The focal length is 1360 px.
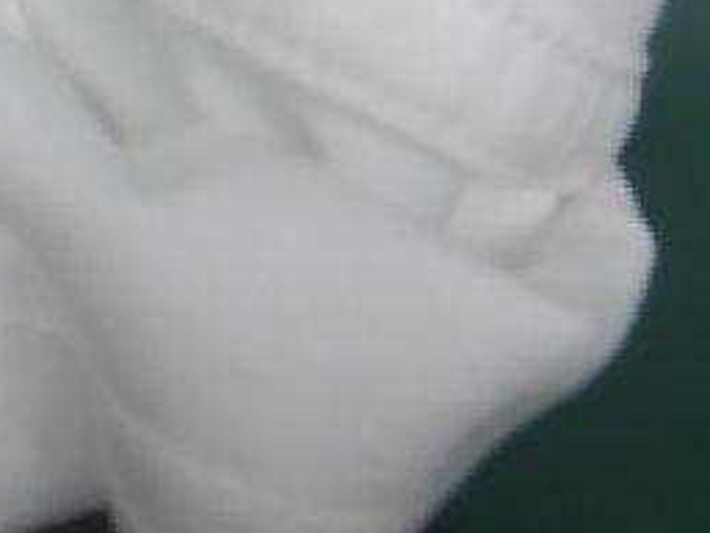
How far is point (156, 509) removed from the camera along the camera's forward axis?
0.295 feet

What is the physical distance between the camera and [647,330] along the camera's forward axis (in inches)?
6.93

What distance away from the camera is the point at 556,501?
7.27 inches

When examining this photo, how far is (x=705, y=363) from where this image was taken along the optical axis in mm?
178

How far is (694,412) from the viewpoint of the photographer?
180 mm

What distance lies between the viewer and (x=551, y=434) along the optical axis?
18.1 centimetres

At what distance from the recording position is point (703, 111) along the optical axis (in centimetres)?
16.6

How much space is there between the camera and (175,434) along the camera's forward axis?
8.8 centimetres
